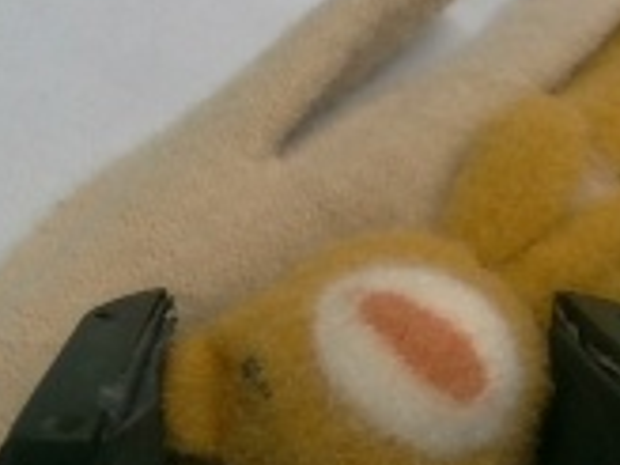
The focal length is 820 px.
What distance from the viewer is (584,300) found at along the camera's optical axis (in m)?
0.089

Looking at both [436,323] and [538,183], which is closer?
[436,323]

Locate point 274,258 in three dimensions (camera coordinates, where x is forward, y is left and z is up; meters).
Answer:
(0.107, 0.005, -0.004)

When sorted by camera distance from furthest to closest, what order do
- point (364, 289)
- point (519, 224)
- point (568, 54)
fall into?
point (568, 54) > point (519, 224) > point (364, 289)

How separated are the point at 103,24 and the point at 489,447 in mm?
111

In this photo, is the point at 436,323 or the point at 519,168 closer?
the point at 436,323

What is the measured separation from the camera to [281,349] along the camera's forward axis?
0.288 feet

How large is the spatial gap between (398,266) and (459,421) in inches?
0.74

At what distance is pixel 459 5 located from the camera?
0.166 m

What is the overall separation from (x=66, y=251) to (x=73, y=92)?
0.049 metres

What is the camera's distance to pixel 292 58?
0.418ft

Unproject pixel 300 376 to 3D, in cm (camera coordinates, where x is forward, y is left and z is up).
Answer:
(8.6, 0.1, -1.5)

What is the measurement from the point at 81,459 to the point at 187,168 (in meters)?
0.058

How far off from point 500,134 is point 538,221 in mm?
15

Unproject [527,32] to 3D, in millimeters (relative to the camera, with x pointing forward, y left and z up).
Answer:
(139, -36, 33)

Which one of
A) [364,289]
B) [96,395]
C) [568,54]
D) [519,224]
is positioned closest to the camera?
[96,395]

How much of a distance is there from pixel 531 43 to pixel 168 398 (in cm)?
8.5

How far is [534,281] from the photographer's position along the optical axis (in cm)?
10.6

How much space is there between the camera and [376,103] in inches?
5.06

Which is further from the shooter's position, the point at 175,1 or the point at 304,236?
the point at 175,1

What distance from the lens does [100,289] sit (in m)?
0.098

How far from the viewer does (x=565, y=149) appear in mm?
115

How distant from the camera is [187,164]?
0.115 metres
